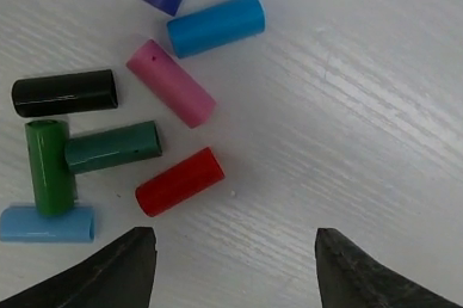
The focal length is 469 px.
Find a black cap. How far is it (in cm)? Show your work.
Pixel: (64, 92)
Endpoints: (12, 100), (116, 88)
Apparent span = √((116 - 12)² + (100 - 88)²) = 105 px
Actual span ≈ 3.2 cm
Depth = focal length × actual span / apparent span = 469 × 3.2 / 105 = 14.3 cm
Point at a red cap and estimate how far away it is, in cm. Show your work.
Pixel: (179, 181)
Endpoints: (139, 205), (218, 161)
Apparent span = √((218 - 139)² + (205 - 161)²) = 90 px
Actual span ≈ 3.1 cm
Depth = focal length × actual span / apparent span = 469 × 3.1 / 90 = 16.2 cm
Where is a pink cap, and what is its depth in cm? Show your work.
Pixel: (172, 84)
Endpoints: (136, 50), (207, 118)
Apparent span = √((207 - 136)² + (118 - 50)²) = 98 px
Actual span ≈ 3.0 cm
Depth = focal length × actual span / apparent span = 469 × 3.0 / 98 = 14.4 cm
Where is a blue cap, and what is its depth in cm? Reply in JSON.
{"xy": [215, 24], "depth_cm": 14.5}
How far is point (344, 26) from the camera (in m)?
0.16
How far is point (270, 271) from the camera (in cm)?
18.7
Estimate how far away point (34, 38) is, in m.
0.14
